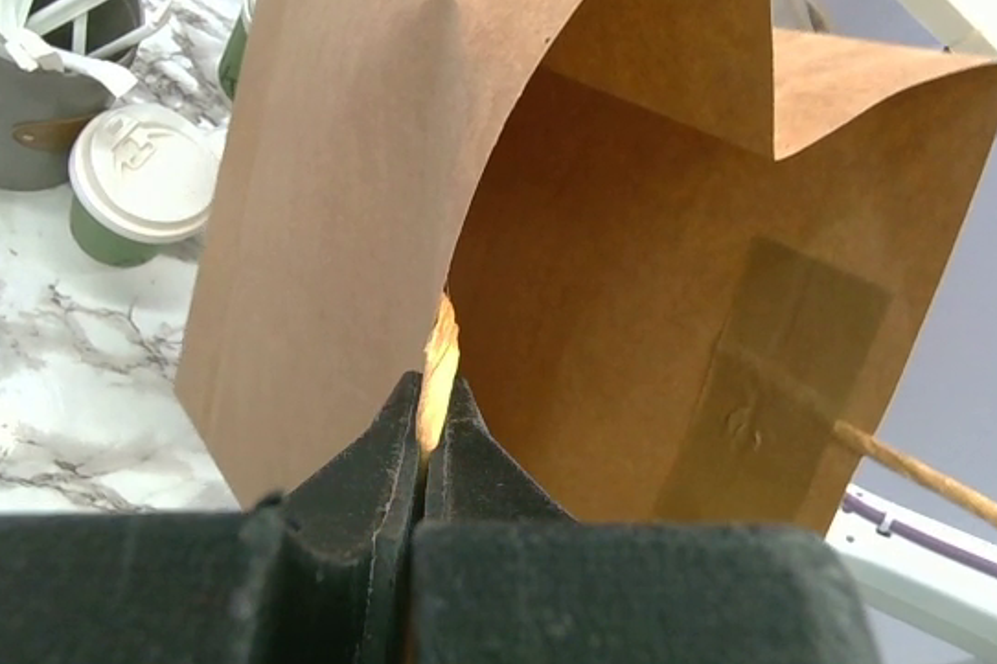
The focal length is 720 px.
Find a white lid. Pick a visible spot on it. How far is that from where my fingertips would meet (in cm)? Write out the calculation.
Where the fingertips would meet: pixel (435, 394), depth ≈ 14.9 cm
White lid: pixel (144, 166), depth ≈ 43.5 cm
Forward = object depth − fingertip depth = 43.5 − 14.9 = 28.6 cm
Right of the fingertips ≈ -18.9 cm
Down from the fingertips ≈ -10.2 cm
Distance = √(forward² + right² + down²) = √(28.6² + (-18.9)² + (-10.2)²) = 35.8 cm
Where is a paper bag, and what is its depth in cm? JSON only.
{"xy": [635, 284], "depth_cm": 24.6}
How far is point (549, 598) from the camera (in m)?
0.03
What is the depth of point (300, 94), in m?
0.19
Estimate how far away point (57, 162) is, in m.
0.48
